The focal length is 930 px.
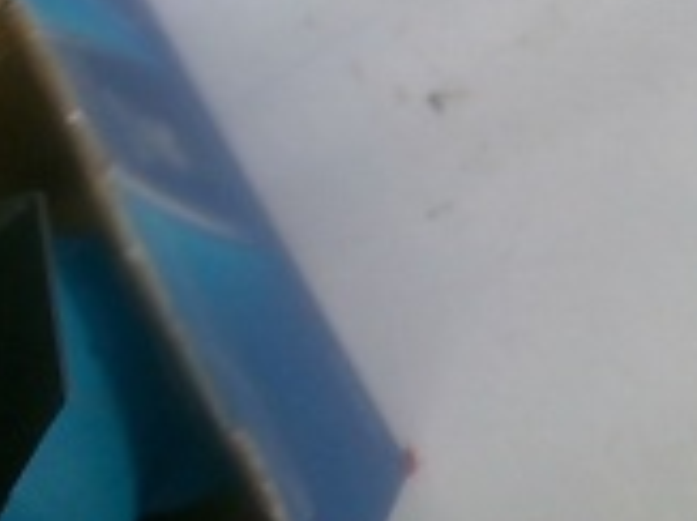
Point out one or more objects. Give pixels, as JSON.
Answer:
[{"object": "blue ball", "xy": [70, 463]}]

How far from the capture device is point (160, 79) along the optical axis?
0.299 meters

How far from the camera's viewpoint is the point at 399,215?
349mm

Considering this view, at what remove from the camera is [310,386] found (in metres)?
0.271

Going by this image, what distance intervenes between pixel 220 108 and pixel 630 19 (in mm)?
159

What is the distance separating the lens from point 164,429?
0.777 ft

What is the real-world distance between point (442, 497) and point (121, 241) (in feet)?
0.649

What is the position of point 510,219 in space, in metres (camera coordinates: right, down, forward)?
(0.060, -0.015, 0.344)

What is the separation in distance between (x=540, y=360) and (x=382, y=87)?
0.387 feet

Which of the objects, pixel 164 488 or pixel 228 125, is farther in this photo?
pixel 228 125

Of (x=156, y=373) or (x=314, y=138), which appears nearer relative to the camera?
(x=156, y=373)

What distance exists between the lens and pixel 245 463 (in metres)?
0.191

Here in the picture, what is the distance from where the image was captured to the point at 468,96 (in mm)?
346

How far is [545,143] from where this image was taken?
342mm

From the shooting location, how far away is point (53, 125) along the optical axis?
0.892 ft

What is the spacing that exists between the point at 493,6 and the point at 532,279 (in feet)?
0.341

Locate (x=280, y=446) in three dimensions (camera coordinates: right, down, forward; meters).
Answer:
(-0.015, 0.042, 0.214)

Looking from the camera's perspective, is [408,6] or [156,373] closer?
[156,373]
